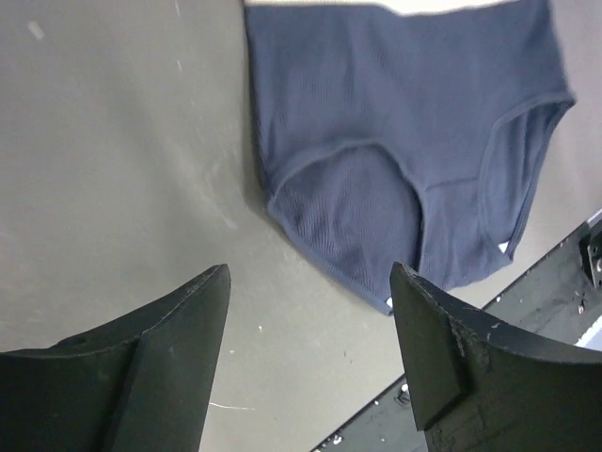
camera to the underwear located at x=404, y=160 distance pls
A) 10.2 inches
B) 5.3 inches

A

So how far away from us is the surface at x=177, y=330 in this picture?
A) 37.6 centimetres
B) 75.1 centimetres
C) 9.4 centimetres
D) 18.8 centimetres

C

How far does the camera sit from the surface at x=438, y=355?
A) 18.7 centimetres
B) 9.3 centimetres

B

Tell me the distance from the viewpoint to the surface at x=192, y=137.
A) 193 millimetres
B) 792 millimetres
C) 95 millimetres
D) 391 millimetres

A

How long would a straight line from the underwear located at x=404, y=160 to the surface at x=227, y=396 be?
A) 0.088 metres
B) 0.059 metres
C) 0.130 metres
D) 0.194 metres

D

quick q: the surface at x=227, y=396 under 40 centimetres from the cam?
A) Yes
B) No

A

